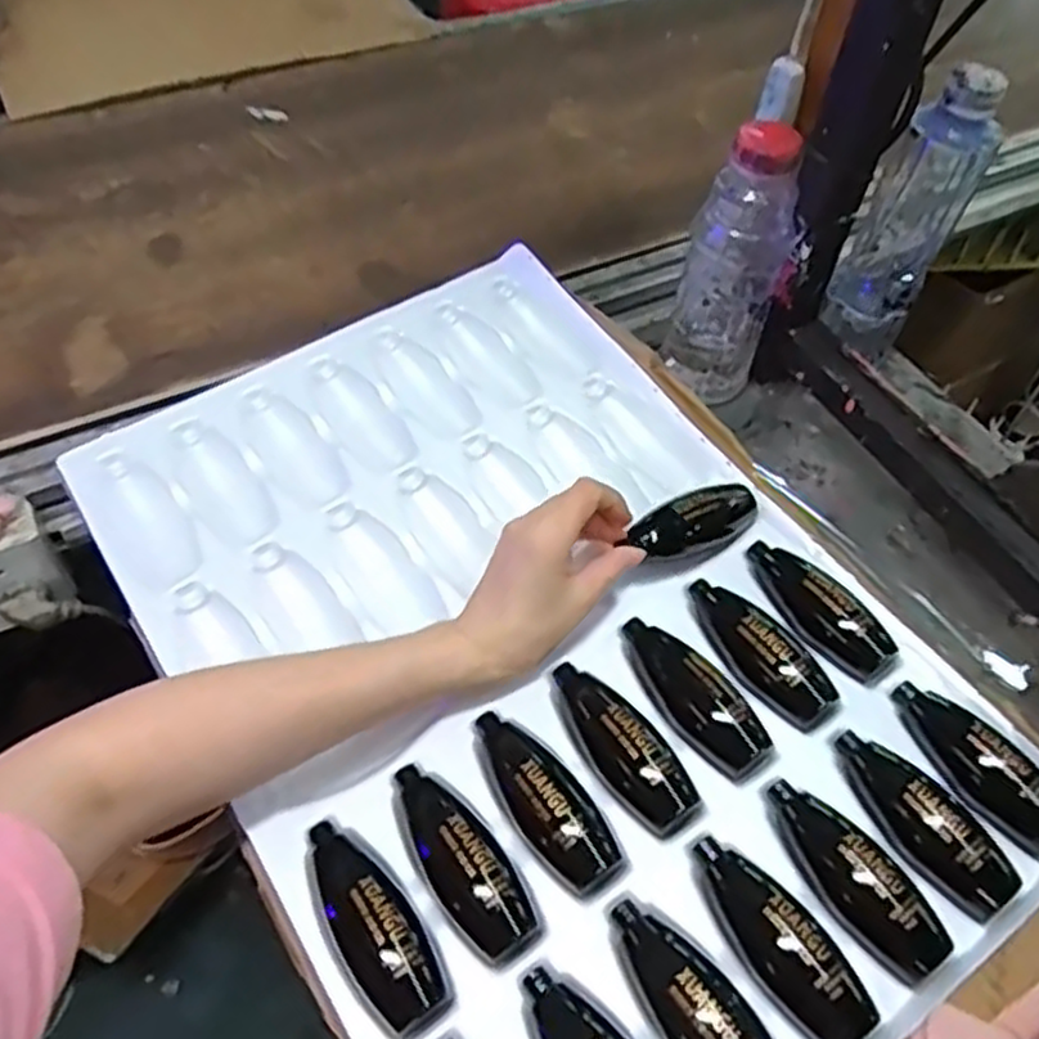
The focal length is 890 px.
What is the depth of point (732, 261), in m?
0.570
